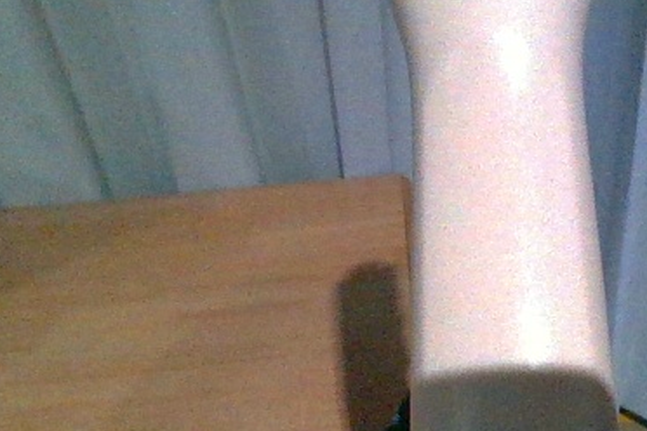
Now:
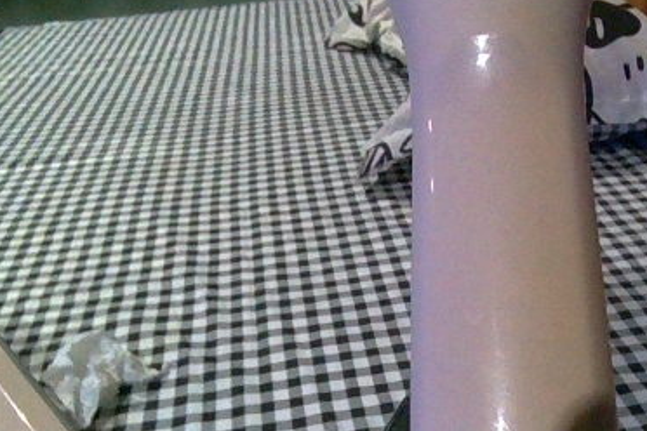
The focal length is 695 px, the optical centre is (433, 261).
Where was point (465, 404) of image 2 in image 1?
moved
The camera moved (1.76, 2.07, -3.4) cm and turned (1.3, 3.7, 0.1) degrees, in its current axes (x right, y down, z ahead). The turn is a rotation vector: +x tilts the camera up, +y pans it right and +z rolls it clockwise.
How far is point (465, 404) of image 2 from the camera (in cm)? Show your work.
Match in image 1: it moved, so can't triangulate
Depth ≈ 7.5 cm
